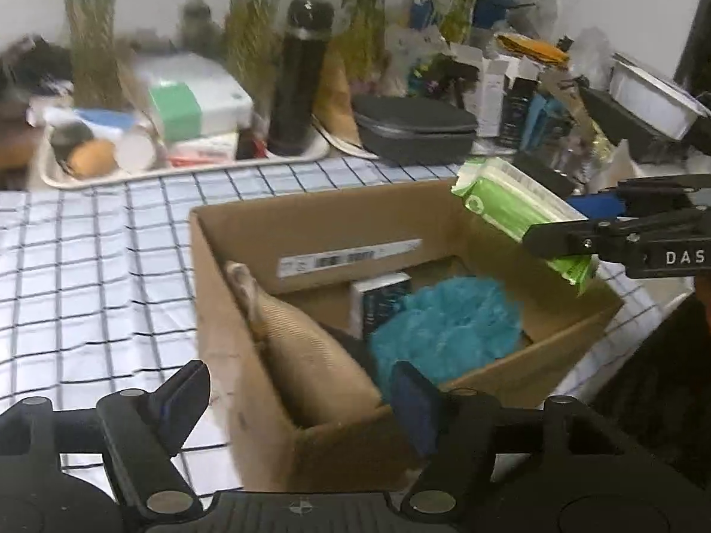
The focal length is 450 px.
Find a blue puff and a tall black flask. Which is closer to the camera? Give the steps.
Blue puff: at (458, 324), depth ≈ 31.0 cm
Tall black flask: at (308, 17), depth ≈ 52.0 cm
Comparison: 31.0 < 52.0
Closer: blue puff
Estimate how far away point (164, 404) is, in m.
0.102
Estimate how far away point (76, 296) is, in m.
0.408
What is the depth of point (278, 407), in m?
0.172
